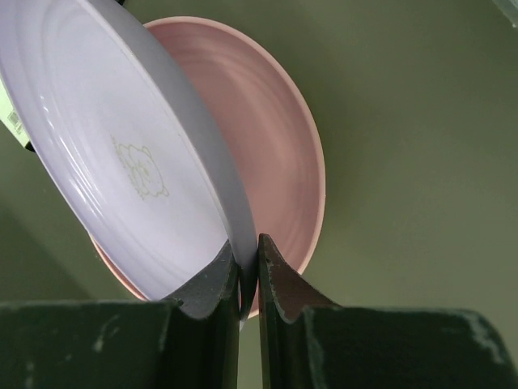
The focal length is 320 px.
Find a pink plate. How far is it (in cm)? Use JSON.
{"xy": [260, 109], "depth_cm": 20.1}
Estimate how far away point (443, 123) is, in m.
0.177
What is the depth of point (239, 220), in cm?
10.6
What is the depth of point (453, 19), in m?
0.166
